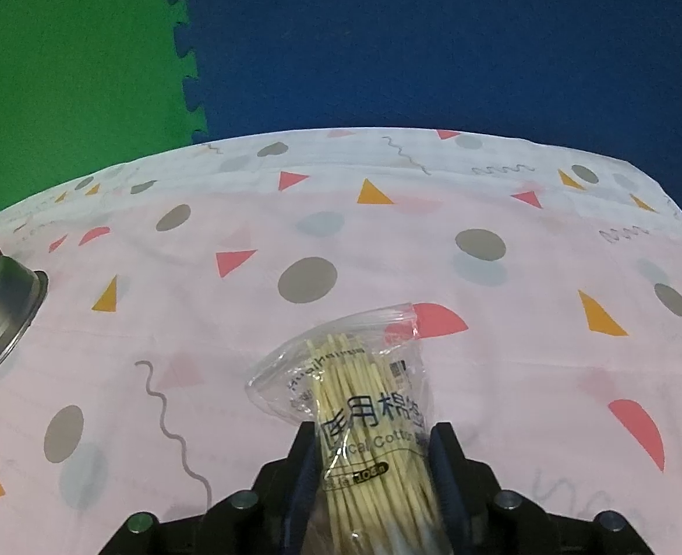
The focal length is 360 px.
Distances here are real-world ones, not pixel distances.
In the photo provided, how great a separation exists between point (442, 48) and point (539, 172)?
0.163m

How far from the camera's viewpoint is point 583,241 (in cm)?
20.5

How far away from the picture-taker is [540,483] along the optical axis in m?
0.096

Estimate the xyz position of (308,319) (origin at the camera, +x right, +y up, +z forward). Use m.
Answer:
(-0.015, -0.020, 0.166)

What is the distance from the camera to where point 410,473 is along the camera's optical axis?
0.296 ft

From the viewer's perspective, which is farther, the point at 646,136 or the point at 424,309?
the point at 646,136

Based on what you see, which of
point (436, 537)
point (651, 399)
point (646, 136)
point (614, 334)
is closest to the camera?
point (436, 537)

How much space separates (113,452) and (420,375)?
0.138 metres

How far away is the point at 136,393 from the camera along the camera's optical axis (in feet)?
0.465

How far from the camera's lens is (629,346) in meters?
0.136

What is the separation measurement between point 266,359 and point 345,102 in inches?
12.15

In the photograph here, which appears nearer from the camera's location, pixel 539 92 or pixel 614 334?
pixel 614 334

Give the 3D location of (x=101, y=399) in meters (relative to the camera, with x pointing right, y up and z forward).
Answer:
(-0.120, -0.053, 0.140)

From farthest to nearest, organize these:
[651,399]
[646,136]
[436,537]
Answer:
[646,136]
[651,399]
[436,537]

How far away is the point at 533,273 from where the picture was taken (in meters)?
0.181

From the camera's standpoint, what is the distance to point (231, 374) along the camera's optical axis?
0.479ft

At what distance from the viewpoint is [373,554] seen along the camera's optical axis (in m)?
0.074

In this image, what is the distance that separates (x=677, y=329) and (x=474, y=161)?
218mm

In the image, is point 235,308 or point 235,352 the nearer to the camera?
point 235,352

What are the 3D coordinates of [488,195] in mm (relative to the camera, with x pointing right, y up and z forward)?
(109, 65, 250)

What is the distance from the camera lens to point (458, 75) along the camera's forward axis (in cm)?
32.0

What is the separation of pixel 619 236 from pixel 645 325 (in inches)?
3.88

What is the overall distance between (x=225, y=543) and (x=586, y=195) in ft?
1.118
